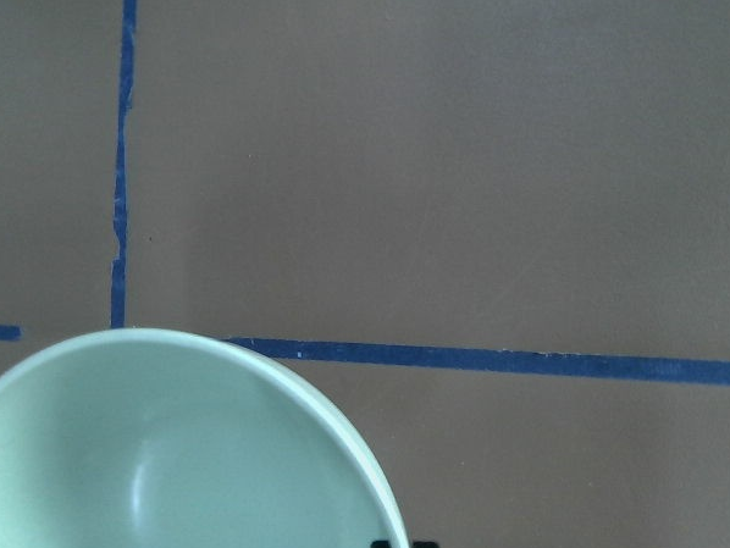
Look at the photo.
Determine whether the surface at (x=27, y=509) or the surface at (x=535, y=244) is closer to the camera. surface at (x=27, y=509)
From the camera, how far is the surface at (x=643, y=537) (centimetres)? Digits only. 24.3
Length of the straight line joining the surface at (x=698, y=29) and the surface at (x=535, y=244) (centimetres)? Digits only. 11.2
Need the farther of the surface at (x=25, y=17) and the surface at (x=719, y=84) from the camera. surface at (x=25, y=17)
